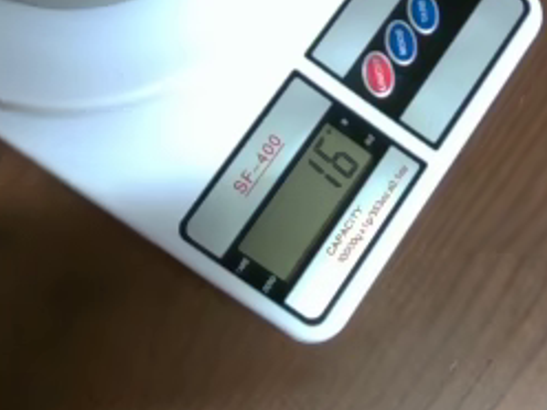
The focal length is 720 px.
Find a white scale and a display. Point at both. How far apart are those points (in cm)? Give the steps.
White scale: pixel (254, 104), depth: about 23.8 cm
Display: pixel (327, 173), depth: about 24.0 cm
Offset in the image plane: about 3.3 cm
Depth offset = 24.0 - 23.8 = 0.2 cm
Total distance = sqrt(offset in the image plane^2 + depth offset^2) = sqrt(3.3^2 + 0.2^2) = 3.3 cm
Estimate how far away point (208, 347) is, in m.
0.244
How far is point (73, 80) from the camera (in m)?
0.219
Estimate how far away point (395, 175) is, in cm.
24.4
